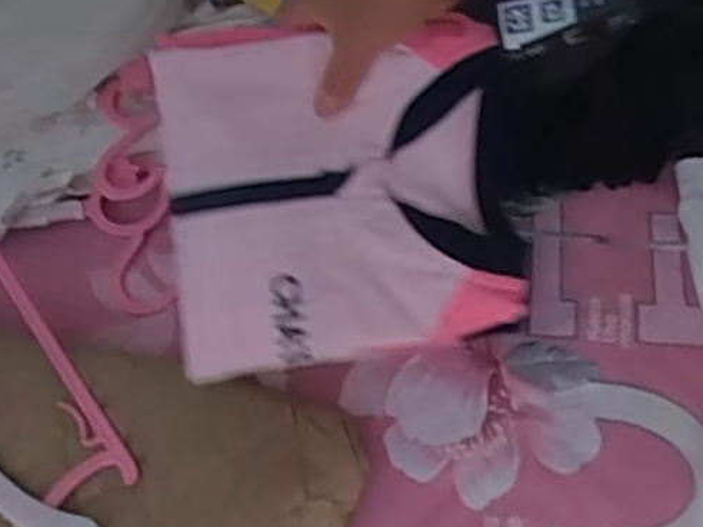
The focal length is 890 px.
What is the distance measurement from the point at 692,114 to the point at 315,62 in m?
0.266

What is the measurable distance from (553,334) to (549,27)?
205 mm

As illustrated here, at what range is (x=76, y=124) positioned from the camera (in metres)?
0.624

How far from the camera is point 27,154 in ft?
2.050

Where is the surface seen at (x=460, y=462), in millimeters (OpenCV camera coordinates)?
(61, 108, 504)

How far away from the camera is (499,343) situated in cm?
53.0

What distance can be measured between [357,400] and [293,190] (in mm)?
134

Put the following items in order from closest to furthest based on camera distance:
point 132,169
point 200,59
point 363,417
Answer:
1. point 200,59
2. point 363,417
3. point 132,169

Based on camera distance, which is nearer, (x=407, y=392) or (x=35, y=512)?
(x=35, y=512)

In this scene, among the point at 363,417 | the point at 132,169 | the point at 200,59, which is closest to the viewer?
the point at 200,59

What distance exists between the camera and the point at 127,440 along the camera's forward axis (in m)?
0.496

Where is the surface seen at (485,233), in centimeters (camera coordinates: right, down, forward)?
(7.4, -1.7, 49.0)

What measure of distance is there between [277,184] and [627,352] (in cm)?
23.0

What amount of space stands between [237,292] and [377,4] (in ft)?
0.534

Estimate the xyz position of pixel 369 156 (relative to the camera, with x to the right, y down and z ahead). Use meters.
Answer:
(0.010, -0.059, 0.484)

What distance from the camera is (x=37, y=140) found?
2.045ft

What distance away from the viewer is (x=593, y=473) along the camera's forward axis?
492 millimetres

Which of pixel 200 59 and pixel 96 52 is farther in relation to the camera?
pixel 96 52

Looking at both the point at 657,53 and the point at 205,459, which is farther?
the point at 657,53

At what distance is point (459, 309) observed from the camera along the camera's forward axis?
1.564 feet

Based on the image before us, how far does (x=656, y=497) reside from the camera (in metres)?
0.480

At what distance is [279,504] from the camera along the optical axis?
17.97 inches

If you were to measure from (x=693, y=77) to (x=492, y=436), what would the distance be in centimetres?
26.9
